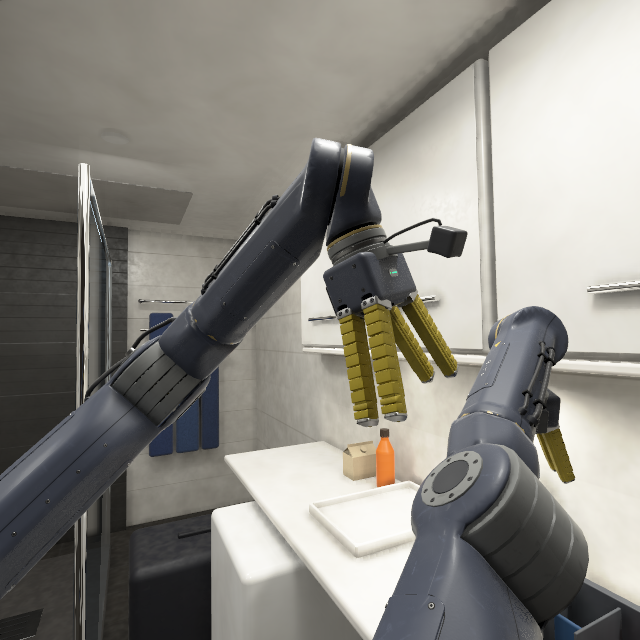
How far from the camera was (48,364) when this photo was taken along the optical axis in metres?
3.12

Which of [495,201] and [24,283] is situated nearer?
[495,201]

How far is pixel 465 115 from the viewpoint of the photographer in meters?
1.29

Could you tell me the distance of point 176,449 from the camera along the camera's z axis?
3427 millimetres

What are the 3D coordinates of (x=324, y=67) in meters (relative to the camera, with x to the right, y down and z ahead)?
(0.016, -0.922, 1.418)

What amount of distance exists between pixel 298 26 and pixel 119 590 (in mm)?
3208

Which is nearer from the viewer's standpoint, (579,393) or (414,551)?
(414,551)

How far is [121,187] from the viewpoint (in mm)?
2496

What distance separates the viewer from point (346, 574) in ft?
3.69

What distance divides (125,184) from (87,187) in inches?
46.85

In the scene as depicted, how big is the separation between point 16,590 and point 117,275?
7.538ft

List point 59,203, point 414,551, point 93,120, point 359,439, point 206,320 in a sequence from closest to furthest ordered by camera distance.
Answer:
1. point 414,551
2. point 206,320
3. point 93,120
4. point 359,439
5. point 59,203

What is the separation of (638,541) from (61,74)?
2330 mm

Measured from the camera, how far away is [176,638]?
178.6 centimetres

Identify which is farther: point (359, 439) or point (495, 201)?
point (359, 439)

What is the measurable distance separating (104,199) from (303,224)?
2.84 m

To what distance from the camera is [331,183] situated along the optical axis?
1.217 feet

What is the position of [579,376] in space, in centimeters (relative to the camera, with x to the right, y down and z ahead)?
(73.8, 16.1, 110.5)

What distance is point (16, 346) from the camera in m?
3.03

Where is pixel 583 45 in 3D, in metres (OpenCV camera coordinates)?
(0.649, -0.676, 0.956)

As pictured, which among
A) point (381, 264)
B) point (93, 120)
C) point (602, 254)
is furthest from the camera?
point (93, 120)

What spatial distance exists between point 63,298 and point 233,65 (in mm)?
2630

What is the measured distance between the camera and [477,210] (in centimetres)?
124.5
